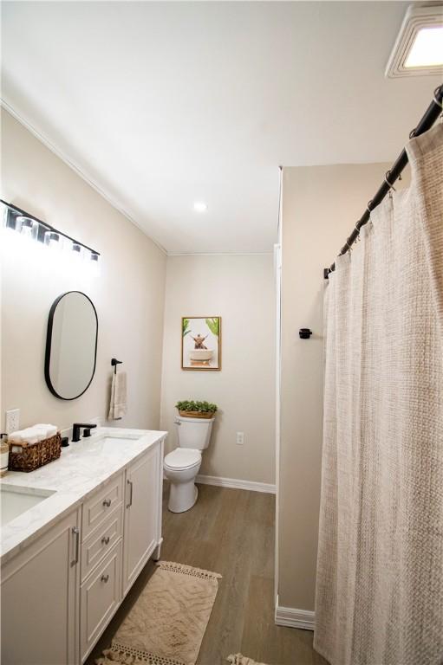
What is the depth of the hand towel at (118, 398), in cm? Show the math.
Opposite edges: (121, 370), (116, 420)
Actual size ≈ 38.1 cm
Size in pixels = √((121 - 116)² + (420 - 370)²) = 50 px
Focal length ≈ 290 px
Distance = focal length × actual size / size in pixels = 290 × 38.1 / 50 = 221.0 cm
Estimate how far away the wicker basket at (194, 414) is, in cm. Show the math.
Opposite edges: (179, 413), (214, 416)
Actual size ≈ 36.4 cm
Size in pixels = √((214 - 179)² + (416 - 413)²) = 35 px
Distance = focal length × actual size / size in pixels = 290 × 36.4 / 35 = 301.6 cm
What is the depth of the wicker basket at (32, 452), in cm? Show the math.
Opposite edges: (8, 460), (61, 447)
Actual size ≈ 25.1 cm
Size in pixels = √((61 - 8)² + (460 - 447)²) = 55 px
Distance = focal length × actual size / size in pixels = 290 × 25.1 / 55 = 132.3 cm
